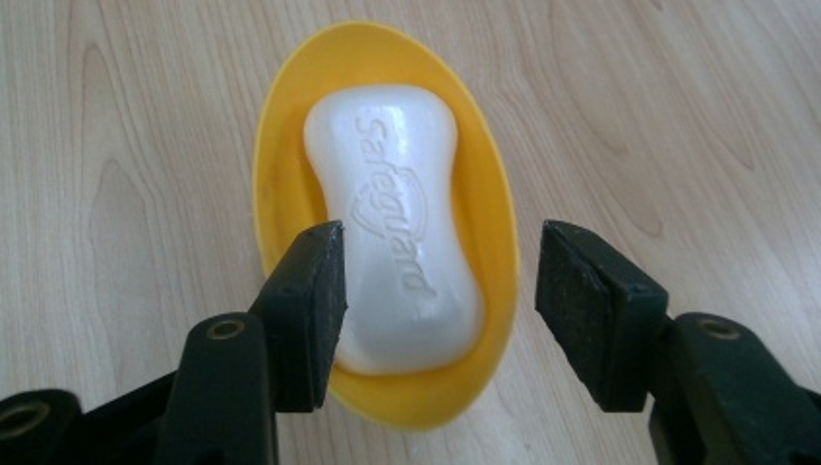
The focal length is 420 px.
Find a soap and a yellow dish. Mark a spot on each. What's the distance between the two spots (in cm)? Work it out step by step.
Soap: pixel (397, 212), depth ~ 12.2 cm
Yellow dish: pixel (281, 175), depth ~ 14.0 cm
Difference across the image ~ 4.1 cm
Depth difference = 14.0 - 12.2 = 1.8 cm
Total distance = sqrt(difference across the image**2 + depth difference**2) = sqrt(4.1**2 + 1.8**2) = 4.5 cm
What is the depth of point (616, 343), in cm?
6.9
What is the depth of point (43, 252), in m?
0.164
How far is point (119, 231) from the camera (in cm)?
16.9
